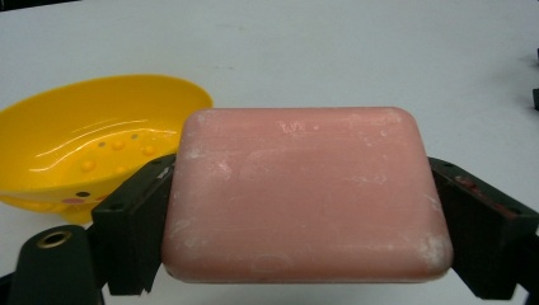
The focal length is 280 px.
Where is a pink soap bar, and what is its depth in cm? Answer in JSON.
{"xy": [304, 206], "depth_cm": 7.0}
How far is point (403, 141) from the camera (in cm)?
7.9
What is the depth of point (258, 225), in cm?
6.9
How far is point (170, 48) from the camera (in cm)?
27.6
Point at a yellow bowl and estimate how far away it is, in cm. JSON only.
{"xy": [84, 131], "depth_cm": 17.3}
